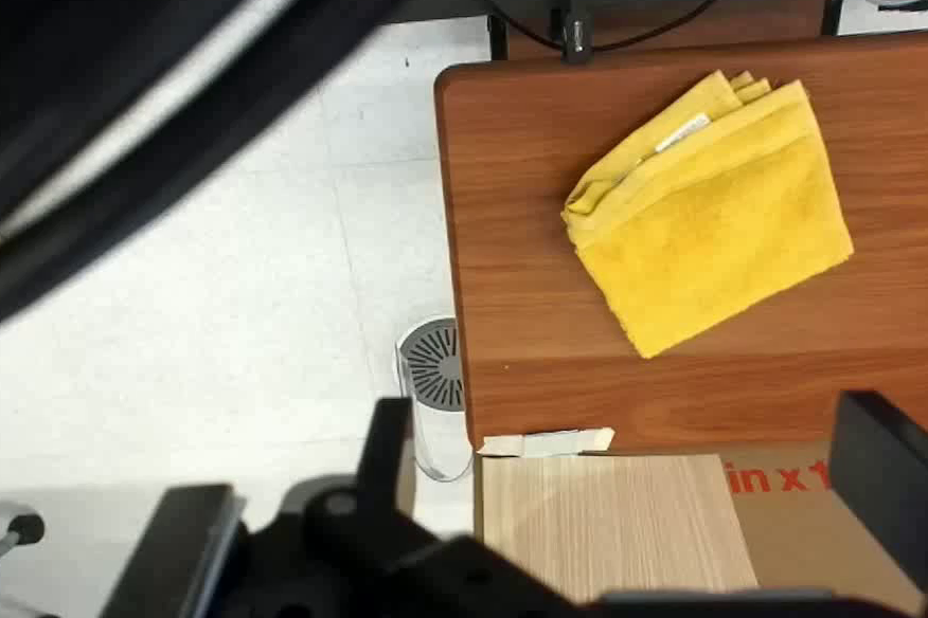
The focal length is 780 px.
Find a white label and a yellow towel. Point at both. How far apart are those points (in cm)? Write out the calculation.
White label: at (697, 123), depth ~ 53.0 cm
Yellow towel: at (701, 211), depth ~ 55.9 cm
Offset across the image ~ 5.6 cm
Depth offset = 55.9 - 53.0 = 2.9 cm
Distance = sqrt(offset across the image**2 + depth offset**2) = sqrt(5.6**2 + 2.9**2) = 6.3 cm
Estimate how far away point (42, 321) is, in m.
1.485
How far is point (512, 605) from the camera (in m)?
0.085
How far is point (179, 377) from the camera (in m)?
1.550
